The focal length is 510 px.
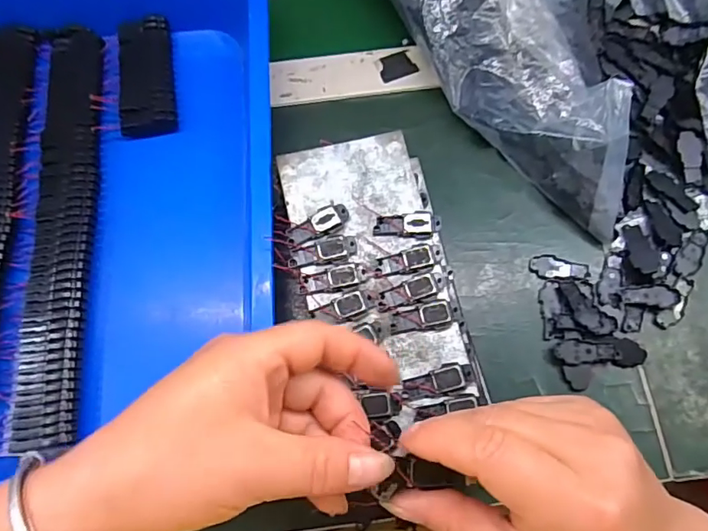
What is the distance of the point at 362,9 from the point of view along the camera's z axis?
1.600ft

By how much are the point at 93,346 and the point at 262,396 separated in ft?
0.61

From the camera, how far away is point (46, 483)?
0.17 metres

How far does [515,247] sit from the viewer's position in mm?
350

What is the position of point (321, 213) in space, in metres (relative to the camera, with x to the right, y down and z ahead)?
(-0.019, -0.030, 0.304)

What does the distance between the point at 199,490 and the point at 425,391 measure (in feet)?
0.44

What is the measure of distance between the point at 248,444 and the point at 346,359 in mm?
56

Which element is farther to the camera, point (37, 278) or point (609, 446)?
point (37, 278)

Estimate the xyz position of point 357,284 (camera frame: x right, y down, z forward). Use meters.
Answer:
(0.002, 0.011, 0.290)

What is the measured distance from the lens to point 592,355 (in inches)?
12.48

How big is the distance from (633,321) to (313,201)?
0.719 ft

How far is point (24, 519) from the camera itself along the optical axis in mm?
165

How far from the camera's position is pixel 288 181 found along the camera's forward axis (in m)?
0.32

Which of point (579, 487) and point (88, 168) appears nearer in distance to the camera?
point (579, 487)

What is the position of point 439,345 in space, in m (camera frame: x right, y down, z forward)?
(0.047, 0.045, 0.279)

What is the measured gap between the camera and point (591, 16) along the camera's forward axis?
39.8 centimetres

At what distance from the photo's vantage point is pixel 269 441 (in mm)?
179

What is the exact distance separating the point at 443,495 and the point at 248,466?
80mm

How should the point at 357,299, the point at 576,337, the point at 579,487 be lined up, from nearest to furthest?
the point at 579,487, the point at 357,299, the point at 576,337

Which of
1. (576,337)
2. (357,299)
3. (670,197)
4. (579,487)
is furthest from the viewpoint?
(670,197)

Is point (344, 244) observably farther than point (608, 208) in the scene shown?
No

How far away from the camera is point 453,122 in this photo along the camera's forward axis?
386 mm

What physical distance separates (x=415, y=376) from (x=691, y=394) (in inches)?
7.35
